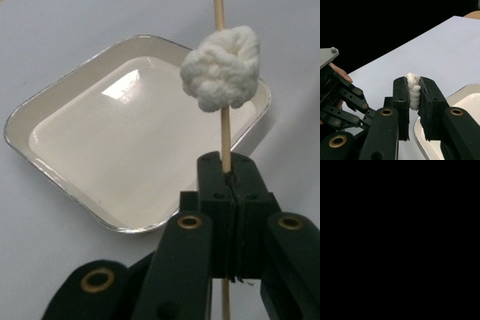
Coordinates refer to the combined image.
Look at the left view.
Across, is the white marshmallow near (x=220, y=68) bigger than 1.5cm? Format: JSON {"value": true}
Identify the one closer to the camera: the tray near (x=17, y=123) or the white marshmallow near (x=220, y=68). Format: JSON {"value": "white marshmallow"}
